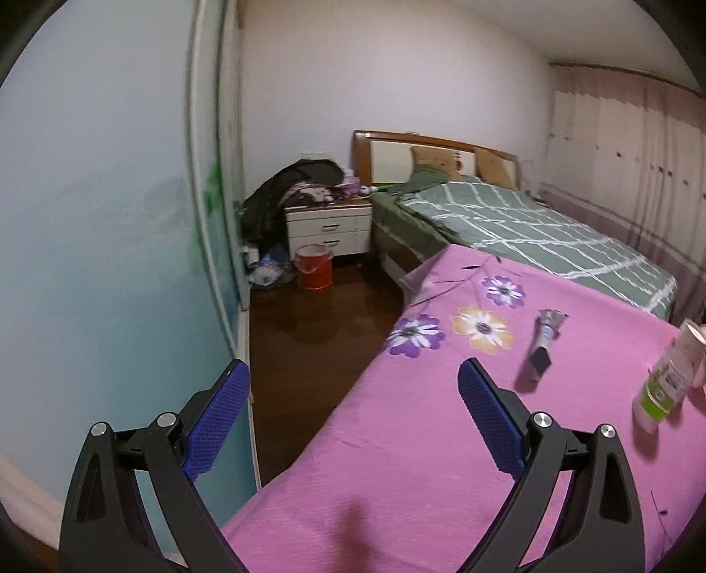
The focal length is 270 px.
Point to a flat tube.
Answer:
(545, 339)

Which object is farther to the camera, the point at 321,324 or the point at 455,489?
the point at 321,324

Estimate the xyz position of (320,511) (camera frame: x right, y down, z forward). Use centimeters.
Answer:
(-1.7, 12.2, 11.3)

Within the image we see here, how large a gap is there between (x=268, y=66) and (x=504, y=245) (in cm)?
200.3

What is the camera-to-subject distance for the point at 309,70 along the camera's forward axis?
1542mm

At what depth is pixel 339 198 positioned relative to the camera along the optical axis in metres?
1.82

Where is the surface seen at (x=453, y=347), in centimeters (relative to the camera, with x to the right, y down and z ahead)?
(9.5, 5.2, 23.3)

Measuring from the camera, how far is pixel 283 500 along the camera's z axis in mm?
118

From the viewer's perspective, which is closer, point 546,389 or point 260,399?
point 546,389

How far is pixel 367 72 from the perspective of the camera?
1.65m

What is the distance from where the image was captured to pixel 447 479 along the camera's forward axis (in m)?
0.13

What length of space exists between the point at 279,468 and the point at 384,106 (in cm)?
243.4

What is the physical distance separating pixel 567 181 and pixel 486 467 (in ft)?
11.60

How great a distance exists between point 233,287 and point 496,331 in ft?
4.43

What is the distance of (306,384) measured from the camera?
1.13m

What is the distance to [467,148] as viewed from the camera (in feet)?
7.00

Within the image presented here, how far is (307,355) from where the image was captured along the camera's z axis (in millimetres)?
1290

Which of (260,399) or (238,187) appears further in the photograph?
(238,187)
